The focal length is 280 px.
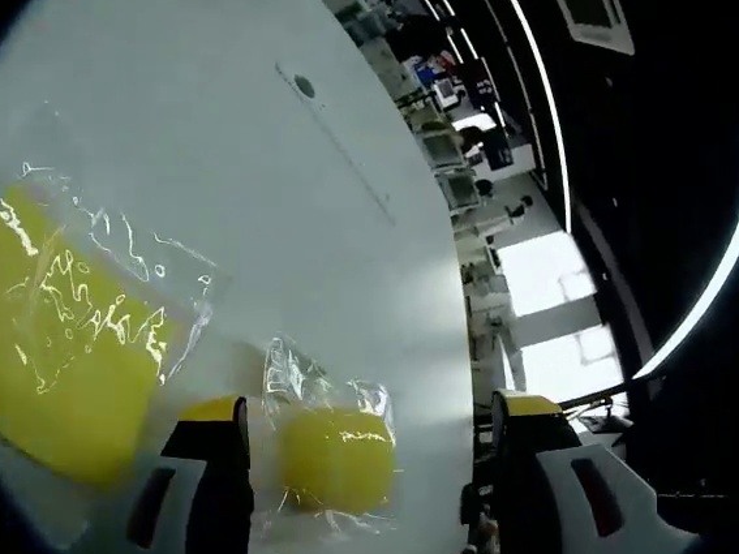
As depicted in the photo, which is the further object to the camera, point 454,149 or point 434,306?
point 454,149

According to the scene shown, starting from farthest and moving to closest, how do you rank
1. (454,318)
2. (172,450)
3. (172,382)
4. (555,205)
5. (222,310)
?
(555,205) → (454,318) → (222,310) → (172,382) → (172,450)

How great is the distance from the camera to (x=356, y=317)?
0.261 metres

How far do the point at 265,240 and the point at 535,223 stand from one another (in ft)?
20.676

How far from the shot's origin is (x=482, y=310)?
4.496 meters

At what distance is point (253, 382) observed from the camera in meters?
0.143

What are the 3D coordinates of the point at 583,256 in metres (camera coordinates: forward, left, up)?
(4.247, -4.227, 0.382)

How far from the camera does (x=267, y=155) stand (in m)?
0.205

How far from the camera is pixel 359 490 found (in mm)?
132

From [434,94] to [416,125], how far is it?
0.762m

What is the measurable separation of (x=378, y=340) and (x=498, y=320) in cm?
464.0

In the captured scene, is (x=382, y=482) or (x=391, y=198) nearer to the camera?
(x=382, y=482)

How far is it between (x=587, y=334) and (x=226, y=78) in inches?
208.85

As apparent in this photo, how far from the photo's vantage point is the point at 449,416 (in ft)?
1.396

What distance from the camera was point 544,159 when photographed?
481.6 centimetres

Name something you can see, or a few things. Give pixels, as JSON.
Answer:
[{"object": "square block", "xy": [59, 335]}]

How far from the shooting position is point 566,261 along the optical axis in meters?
4.404

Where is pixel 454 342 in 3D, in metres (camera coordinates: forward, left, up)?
(0.573, -0.185, -0.143)
